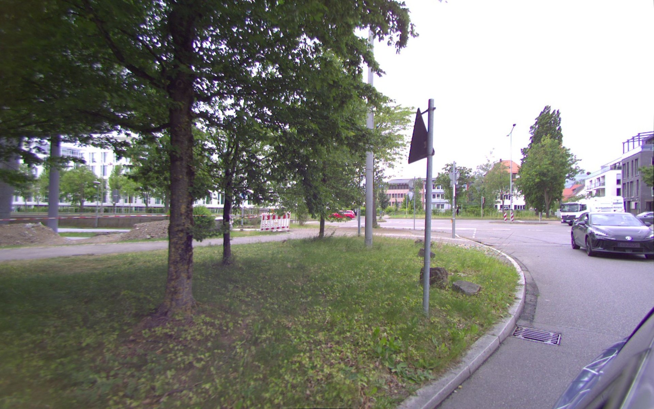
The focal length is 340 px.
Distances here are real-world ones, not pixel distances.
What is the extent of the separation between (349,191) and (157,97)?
8087 millimetres

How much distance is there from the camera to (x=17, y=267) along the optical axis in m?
8.35

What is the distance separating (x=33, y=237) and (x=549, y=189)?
58.0 meters

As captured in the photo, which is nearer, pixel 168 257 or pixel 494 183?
pixel 168 257

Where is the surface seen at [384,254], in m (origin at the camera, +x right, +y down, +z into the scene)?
(1.67, 1.41, 9.16)

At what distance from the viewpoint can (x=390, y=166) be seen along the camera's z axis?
26246 millimetres

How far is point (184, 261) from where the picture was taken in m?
8.13

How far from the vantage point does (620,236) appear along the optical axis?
10.7 metres

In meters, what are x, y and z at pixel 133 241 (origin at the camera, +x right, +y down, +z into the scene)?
(-7.91, 1.64, 14.14)

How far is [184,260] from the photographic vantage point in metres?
8.51

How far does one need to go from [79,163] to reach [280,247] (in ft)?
19.8

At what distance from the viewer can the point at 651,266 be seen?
29.9 ft

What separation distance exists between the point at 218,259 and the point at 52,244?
9.76 m

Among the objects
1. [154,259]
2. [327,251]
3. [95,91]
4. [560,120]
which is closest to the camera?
[95,91]

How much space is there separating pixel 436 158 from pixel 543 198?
6204 cm

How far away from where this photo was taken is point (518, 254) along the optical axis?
11656 millimetres

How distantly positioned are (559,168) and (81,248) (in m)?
57.3

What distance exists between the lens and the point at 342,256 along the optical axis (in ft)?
29.3

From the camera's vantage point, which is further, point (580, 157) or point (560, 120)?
point (560, 120)

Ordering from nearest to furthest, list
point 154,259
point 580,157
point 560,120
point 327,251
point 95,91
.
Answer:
1. point 95,91
2. point 154,259
3. point 327,251
4. point 580,157
5. point 560,120

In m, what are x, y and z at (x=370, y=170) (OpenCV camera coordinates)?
(1.56, -0.95, 11.09)

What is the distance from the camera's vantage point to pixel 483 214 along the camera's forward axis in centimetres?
5191

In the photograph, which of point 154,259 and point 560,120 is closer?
point 154,259
